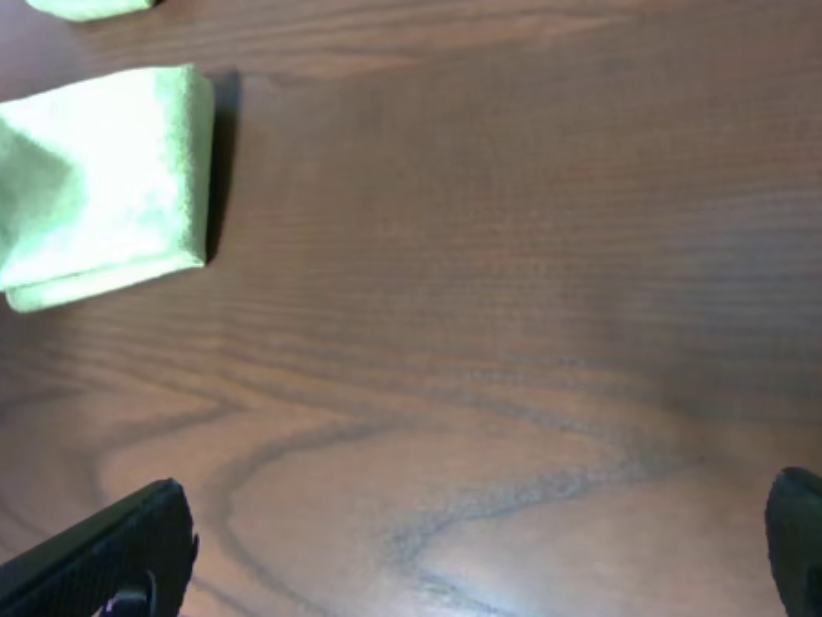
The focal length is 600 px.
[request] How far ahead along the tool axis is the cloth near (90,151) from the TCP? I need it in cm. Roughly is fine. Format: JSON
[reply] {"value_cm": 25}
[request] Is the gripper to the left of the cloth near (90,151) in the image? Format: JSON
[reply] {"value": false}
